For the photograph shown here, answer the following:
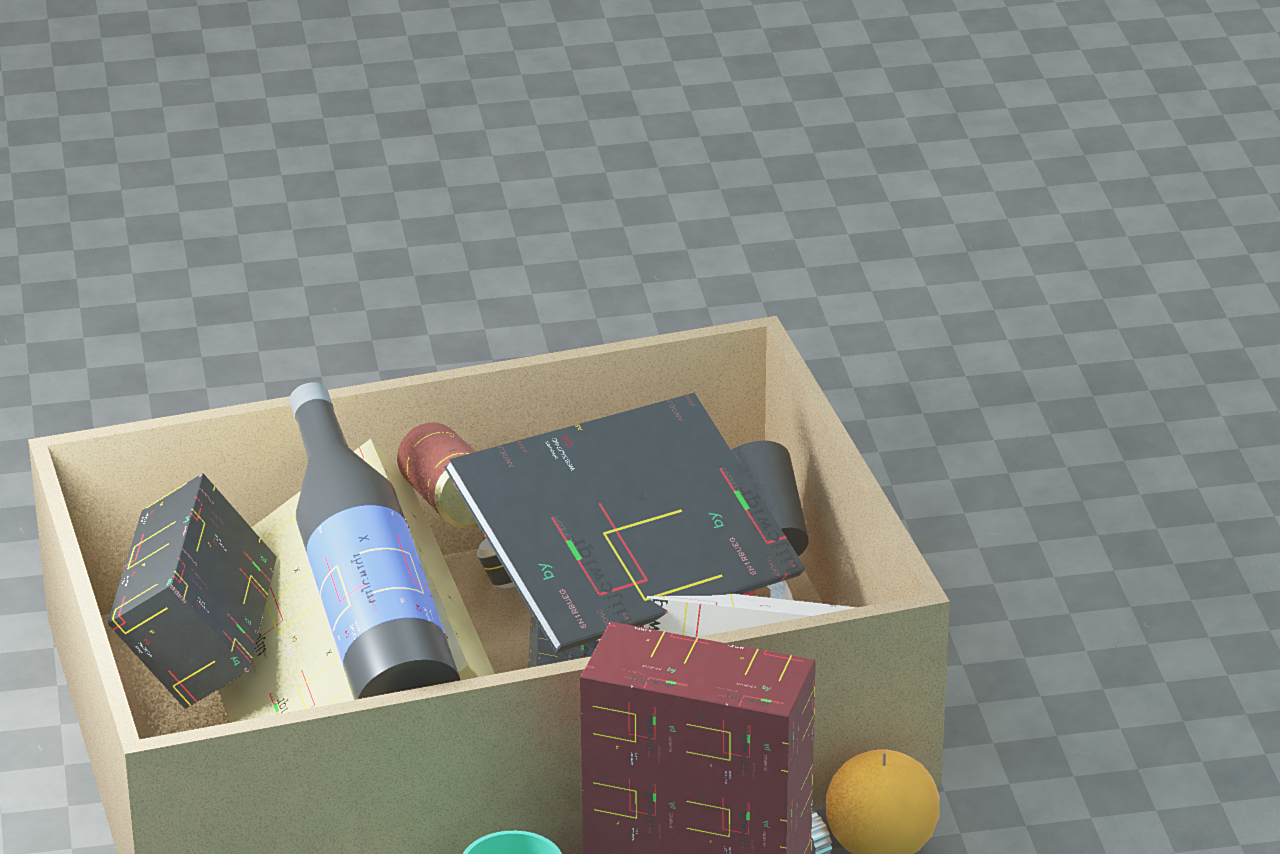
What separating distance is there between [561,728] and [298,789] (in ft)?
0.63

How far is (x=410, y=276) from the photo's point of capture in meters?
3.62

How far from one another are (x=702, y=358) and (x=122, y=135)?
83.3cm

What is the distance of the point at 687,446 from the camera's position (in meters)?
3.09

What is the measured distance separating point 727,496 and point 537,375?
0.683 ft

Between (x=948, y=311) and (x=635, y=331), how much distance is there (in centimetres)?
27.6

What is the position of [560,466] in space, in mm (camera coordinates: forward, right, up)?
(3018, -59, -29)

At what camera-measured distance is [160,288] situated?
141.86 inches

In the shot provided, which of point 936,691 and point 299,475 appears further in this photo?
point 299,475

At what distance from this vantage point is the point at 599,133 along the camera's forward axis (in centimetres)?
382.6

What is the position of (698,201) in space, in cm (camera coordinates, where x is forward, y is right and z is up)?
(372.2, 5.4, 20.6)

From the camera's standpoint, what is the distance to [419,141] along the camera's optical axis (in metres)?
3.82

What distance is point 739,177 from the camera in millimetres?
3757

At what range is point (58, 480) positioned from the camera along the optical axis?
3117 mm

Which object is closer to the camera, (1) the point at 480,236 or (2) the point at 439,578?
(2) the point at 439,578

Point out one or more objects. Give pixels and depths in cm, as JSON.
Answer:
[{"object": "box", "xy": [193, 591], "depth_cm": 295.6}, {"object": "book", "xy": [622, 518], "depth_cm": 301.6}]

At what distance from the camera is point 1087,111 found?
385.5 cm
